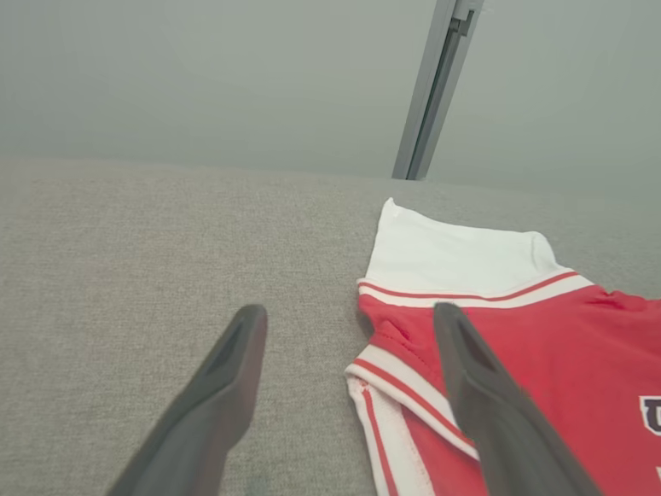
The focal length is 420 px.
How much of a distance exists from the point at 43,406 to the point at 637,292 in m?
0.355

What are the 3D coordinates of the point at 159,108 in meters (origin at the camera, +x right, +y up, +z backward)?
(-0.235, 0.191, -0.597)

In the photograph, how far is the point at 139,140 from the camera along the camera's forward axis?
2.018 feet

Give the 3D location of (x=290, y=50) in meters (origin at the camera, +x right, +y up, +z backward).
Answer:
(-0.055, 0.267, -0.580)

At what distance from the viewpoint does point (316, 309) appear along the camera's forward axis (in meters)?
0.223

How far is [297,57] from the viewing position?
587mm

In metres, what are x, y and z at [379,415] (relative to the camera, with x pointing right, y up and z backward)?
(0.020, -0.069, -0.173)

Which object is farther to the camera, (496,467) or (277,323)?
(277,323)

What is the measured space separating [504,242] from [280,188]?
183 millimetres

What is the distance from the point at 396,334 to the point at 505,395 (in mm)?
118

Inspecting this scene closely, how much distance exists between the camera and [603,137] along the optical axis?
2.469 feet

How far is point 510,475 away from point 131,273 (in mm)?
215

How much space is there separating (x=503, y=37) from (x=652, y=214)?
1.160ft

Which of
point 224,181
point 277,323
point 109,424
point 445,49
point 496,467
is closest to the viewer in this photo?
point 496,467

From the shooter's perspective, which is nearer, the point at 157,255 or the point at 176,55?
the point at 157,255

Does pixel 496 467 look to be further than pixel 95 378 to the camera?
No

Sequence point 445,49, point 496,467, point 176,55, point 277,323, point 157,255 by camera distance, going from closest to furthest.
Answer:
1. point 496,467
2. point 277,323
3. point 157,255
4. point 176,55
5. point 445,49

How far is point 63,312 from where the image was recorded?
20.1cm

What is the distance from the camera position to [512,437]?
0.214ft

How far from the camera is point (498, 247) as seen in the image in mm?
297

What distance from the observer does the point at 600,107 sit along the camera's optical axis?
717 millimetres

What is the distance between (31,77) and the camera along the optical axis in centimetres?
54.6

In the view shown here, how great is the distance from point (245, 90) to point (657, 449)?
0.588 meters
